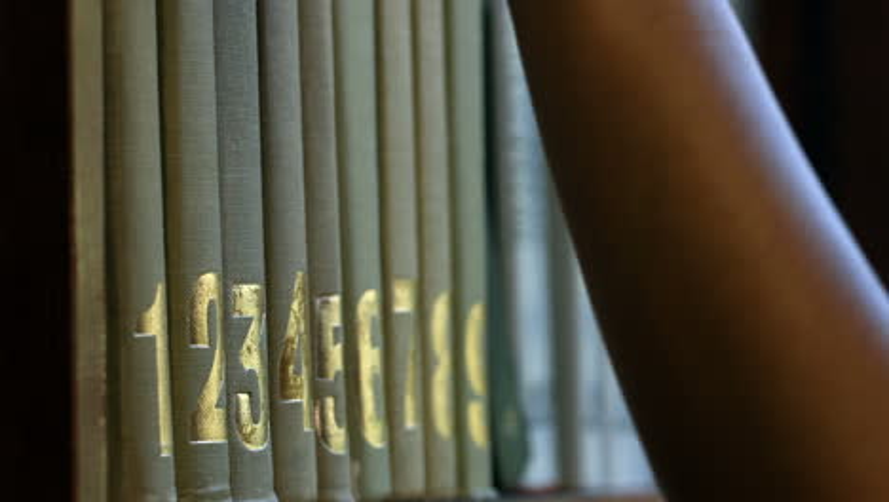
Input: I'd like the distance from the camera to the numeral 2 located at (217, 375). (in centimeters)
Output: approximately 54.5 centimeters
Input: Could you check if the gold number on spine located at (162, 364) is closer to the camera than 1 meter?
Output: yes
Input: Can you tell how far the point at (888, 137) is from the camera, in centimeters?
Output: approximately 76.1 centimeters
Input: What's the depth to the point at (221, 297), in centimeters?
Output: approximately 54.7 centimeters
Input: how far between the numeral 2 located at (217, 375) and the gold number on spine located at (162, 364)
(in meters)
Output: approximately 0.017 meters
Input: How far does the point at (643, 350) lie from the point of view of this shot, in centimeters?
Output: approximately 33.8 centimeters
